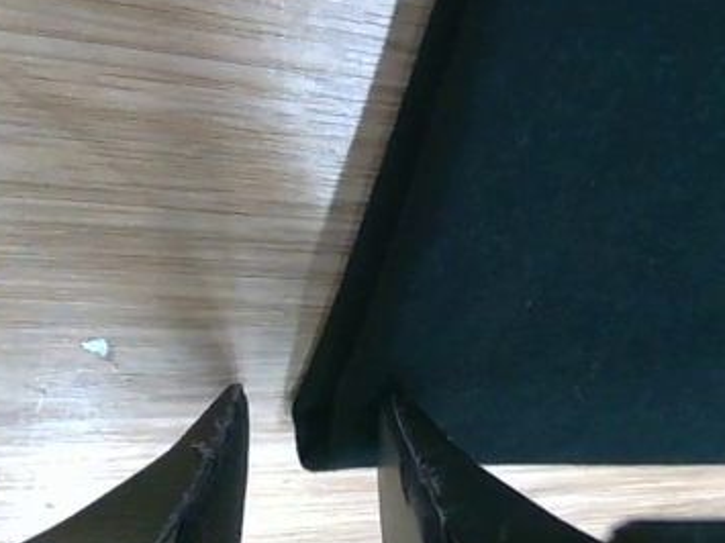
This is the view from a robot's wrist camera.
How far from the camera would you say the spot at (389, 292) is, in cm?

14.1 centimetres

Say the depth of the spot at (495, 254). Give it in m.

0.140 metres

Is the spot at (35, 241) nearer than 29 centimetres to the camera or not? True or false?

True

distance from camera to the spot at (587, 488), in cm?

20.3 centimetres

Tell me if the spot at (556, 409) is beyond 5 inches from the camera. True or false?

True

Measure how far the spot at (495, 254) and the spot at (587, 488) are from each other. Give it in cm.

9.3 centimetres

